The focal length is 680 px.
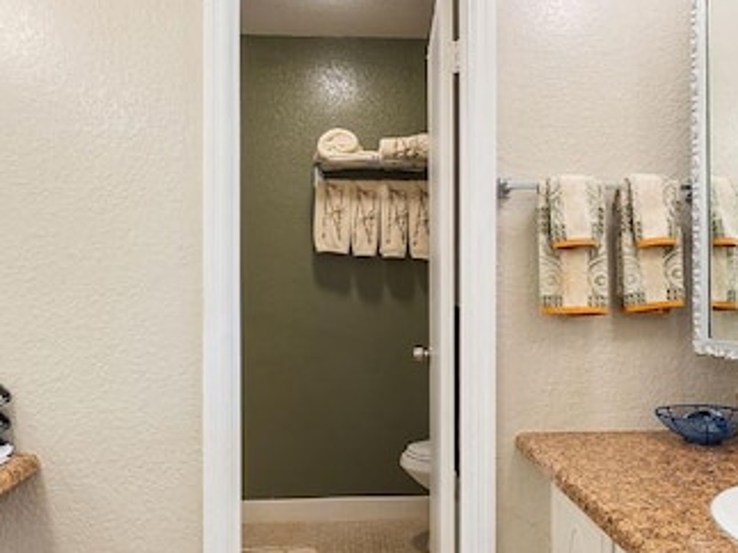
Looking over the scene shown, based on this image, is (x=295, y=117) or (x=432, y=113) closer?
(x=432, y=113)

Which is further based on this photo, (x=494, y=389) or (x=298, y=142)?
(x=298, y=142)

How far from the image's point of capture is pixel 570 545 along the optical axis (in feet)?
5.53

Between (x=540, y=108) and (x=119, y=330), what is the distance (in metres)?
1.30

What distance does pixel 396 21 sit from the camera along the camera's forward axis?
333 centimetres

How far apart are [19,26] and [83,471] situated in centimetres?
120

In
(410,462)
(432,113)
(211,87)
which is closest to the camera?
(211,87)

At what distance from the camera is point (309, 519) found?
11.6ft

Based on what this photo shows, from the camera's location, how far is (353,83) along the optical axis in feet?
11.6

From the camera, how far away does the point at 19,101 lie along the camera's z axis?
72.3 inches

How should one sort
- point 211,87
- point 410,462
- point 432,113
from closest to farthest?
point 211,87
point 432,113
point 410,462

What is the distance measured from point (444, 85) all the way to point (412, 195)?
1433 millimetres

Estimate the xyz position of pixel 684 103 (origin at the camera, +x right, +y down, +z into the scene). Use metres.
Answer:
(0.89, -0.49, 1.92)

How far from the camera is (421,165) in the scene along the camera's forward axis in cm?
325

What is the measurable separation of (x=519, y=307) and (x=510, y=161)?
41cm

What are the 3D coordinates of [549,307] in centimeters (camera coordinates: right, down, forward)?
(48, 8, 181)

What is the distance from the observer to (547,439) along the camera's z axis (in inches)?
71.8

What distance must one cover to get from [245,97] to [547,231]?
85.3 inches

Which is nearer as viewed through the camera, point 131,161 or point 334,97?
point 131,161

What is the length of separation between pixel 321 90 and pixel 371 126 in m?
0.32

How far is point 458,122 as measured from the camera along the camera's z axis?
2039 mm

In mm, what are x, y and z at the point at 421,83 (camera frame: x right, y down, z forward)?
(277, -1002, 3543)

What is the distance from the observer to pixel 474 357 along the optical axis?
1.86m
